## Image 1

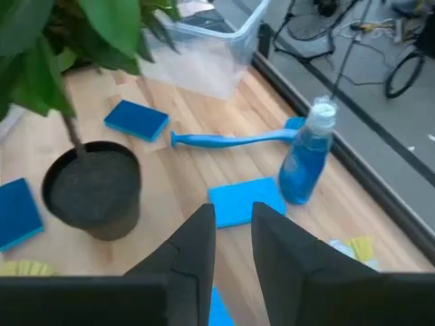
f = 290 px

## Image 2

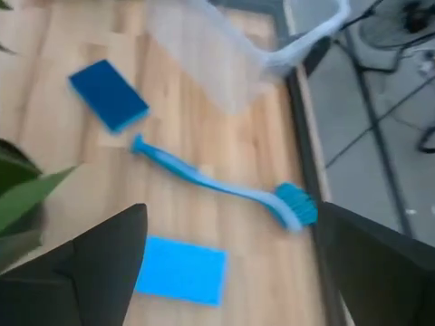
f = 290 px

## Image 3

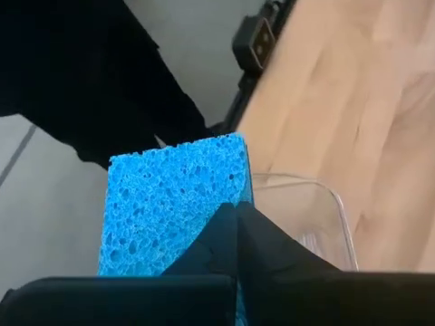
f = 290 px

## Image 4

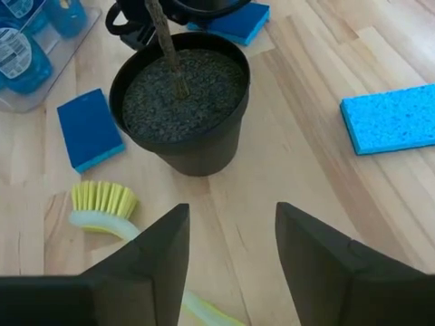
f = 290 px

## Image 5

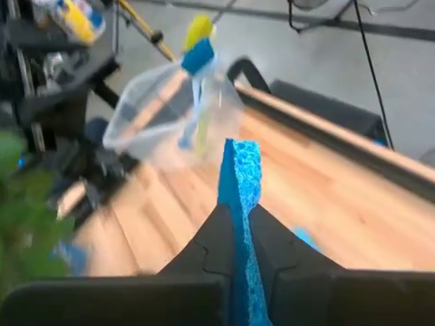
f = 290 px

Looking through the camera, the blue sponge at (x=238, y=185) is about 4.0 inches away.
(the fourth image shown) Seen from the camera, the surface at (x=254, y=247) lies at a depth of 10.5 inches.
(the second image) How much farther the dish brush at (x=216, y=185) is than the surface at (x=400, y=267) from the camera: 12.4 inches.
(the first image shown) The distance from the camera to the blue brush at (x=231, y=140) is 19.6 inches.
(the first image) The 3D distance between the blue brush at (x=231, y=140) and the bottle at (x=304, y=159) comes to 6.0 inches.
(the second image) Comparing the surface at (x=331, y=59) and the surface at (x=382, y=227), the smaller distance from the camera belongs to the surface at (x=382, y=227).
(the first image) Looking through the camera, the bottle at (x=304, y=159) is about 14.9 inches away.
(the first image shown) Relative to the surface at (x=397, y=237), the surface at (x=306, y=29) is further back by 63.3 inches.
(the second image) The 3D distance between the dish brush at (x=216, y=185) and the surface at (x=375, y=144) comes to 60.6 inches.
